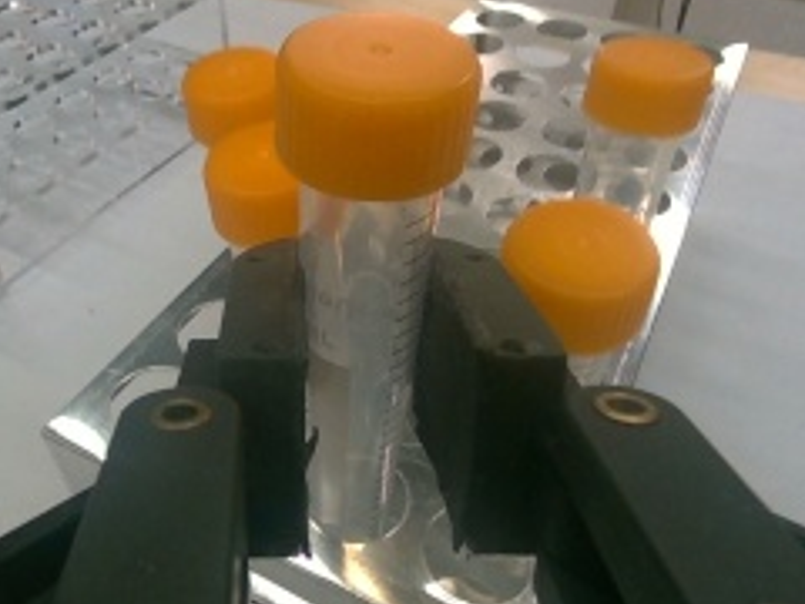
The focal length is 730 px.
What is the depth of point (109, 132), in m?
0.306
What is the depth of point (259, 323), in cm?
8.3
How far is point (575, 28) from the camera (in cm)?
26.9
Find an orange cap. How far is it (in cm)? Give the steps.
Pixel: (380, 72)
Endpoints: (280, 107), (474, 107)
Size in pixels = 474 - 280 = 194 px
Physical size ≈ 1.8 cm
Depth = focal length × physical size / size in pixels = 730 × 1.8 / 194 = 6.8 cm
